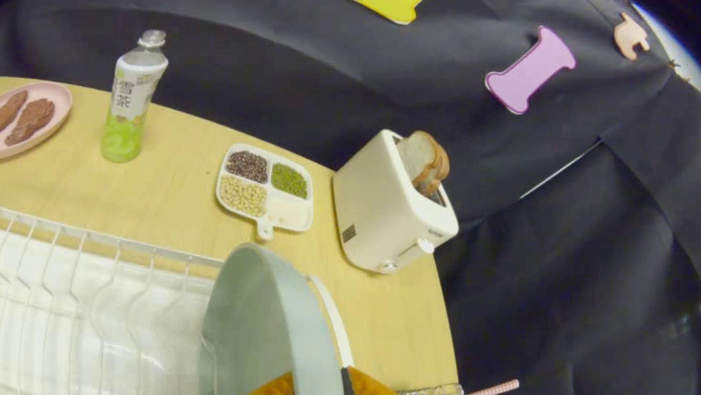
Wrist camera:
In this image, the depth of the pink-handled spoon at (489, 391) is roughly 27.0cm.
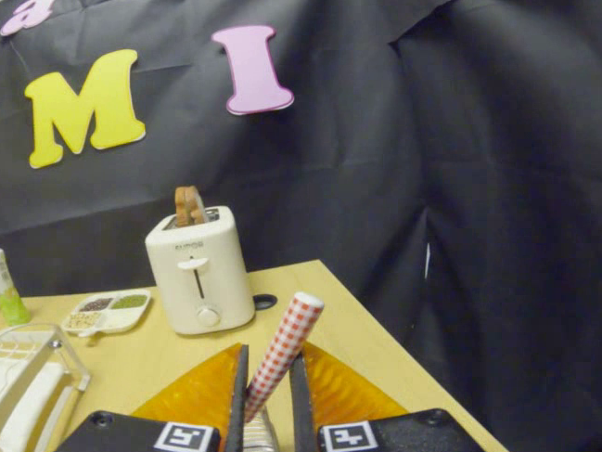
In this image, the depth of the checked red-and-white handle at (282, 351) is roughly 11.3cm.
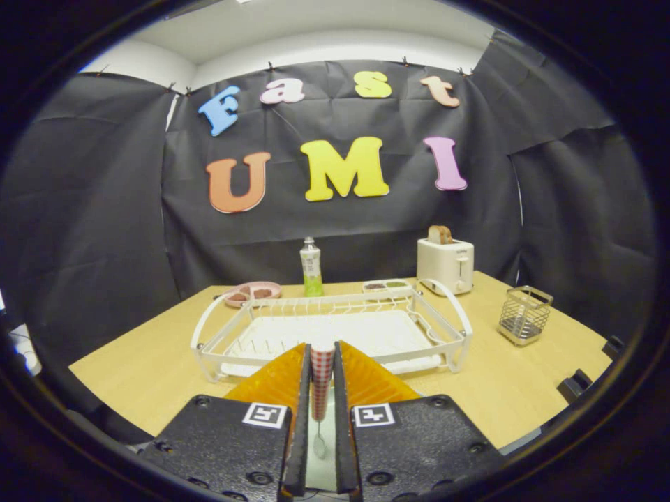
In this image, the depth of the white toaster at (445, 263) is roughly 59.7cm.
